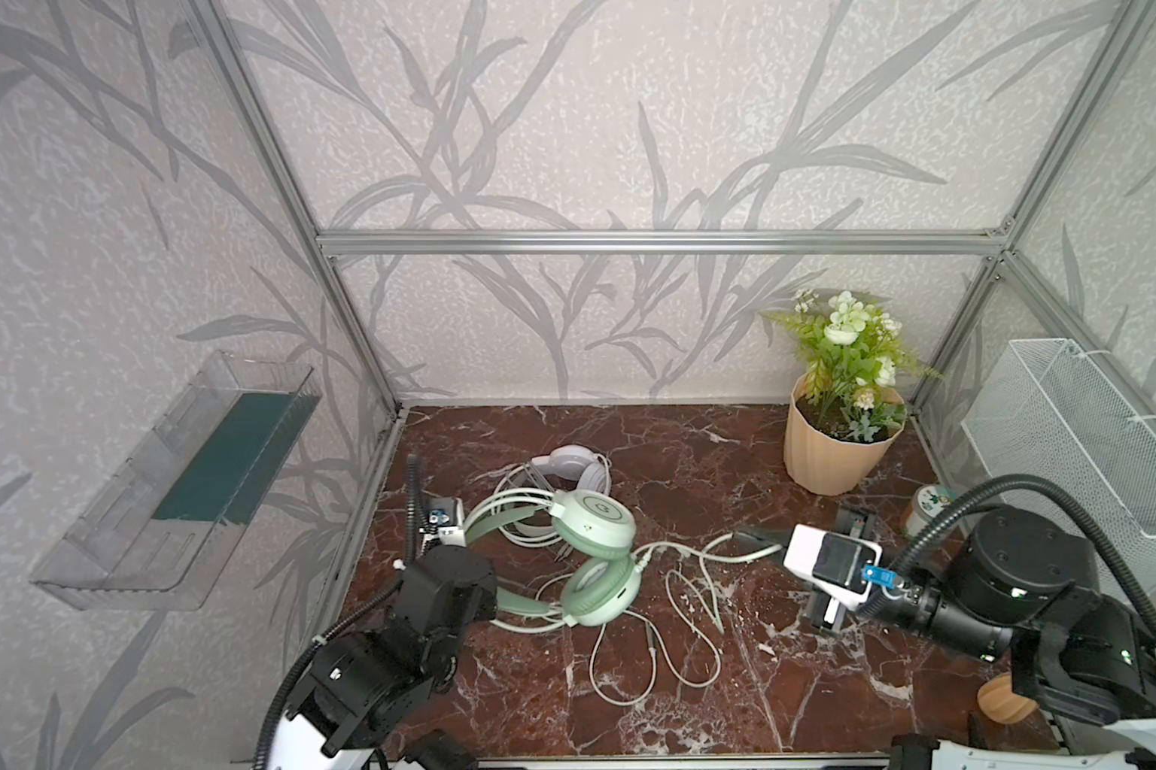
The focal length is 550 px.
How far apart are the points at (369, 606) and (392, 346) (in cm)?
79.7
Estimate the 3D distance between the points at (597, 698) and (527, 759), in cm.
12.7
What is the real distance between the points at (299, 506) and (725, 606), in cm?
74.9
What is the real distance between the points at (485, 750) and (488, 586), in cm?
43.3
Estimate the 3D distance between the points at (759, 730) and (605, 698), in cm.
23.0
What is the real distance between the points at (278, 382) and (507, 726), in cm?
64.9
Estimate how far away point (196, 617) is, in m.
0.730
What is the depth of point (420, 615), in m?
0.471
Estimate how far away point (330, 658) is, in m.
0.450
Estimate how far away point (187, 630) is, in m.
0.717
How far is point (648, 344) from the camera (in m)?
1.165
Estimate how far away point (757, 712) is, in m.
0.829
